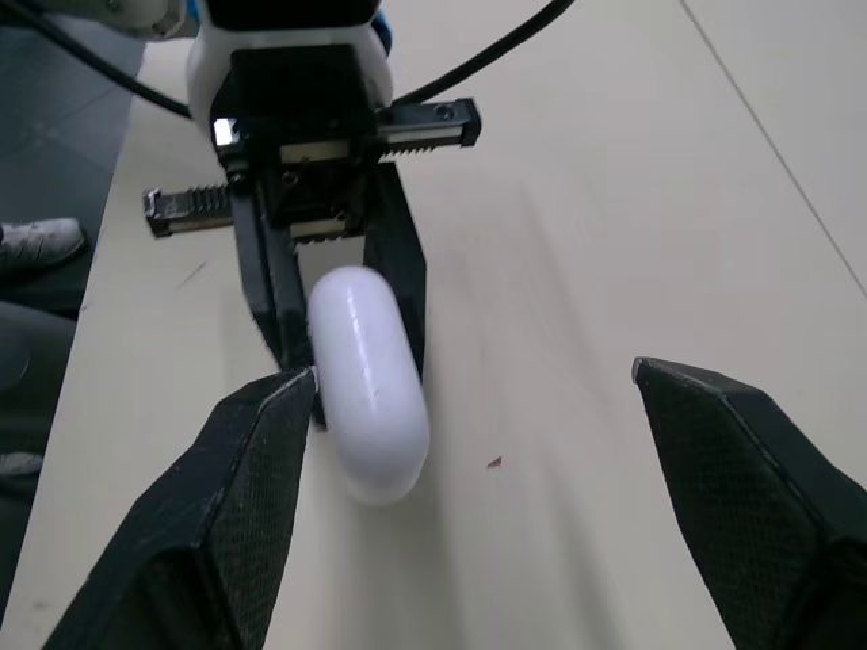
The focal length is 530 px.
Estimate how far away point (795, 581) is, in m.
0.061
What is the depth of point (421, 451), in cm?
10.6
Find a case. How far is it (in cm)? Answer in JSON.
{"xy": [369, 381], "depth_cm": 10.5}
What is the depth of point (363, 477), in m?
0.102
